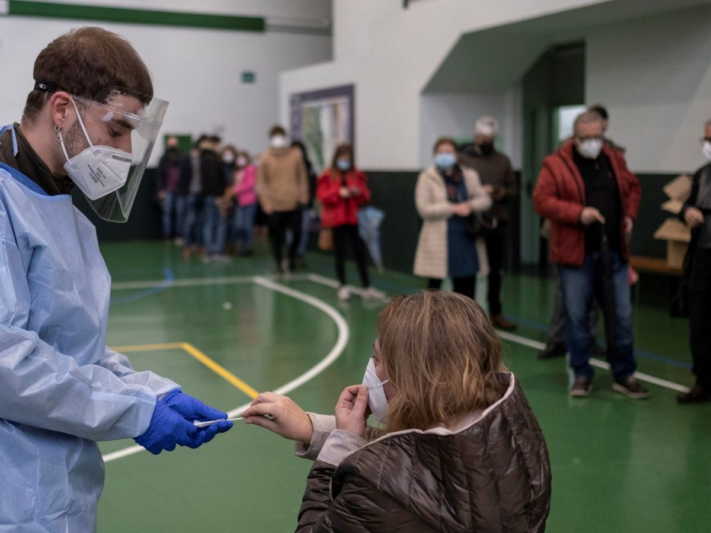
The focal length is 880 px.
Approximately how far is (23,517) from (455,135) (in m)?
9.85

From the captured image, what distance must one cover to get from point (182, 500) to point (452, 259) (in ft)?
12.3

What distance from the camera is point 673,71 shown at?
856 cm

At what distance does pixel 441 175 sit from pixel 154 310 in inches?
124

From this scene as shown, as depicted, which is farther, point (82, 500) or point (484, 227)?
point (484, 227)

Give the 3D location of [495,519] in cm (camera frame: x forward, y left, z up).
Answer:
(177, -28, -50)

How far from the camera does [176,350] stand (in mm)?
6798

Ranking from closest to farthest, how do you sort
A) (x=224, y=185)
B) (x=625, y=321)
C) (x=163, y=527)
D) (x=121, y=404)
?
(x=121, y=404) → (x=163, y=527) → (x=625, y=321) → (x=224, y=185)

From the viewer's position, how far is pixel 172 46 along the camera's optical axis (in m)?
15.5

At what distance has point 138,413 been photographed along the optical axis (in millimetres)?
1787

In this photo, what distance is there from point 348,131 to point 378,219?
2.12m

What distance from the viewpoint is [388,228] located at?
11461mm

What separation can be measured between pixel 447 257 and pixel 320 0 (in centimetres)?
1097

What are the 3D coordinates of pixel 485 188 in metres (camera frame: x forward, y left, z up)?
(7.77, -1.14, 0.69)

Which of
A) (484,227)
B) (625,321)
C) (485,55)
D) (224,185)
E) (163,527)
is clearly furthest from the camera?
(224,185)

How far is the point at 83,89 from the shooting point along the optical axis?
1768mm

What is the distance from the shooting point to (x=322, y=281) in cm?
1053

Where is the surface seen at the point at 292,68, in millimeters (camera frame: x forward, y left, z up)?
(16882, 1206, 3809)

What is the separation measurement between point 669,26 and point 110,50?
785 cm

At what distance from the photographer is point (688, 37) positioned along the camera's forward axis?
8.33 metres

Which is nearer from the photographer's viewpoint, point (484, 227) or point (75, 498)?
point (75, 498)

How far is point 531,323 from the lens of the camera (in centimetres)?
793

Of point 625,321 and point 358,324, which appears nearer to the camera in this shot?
point 625,321
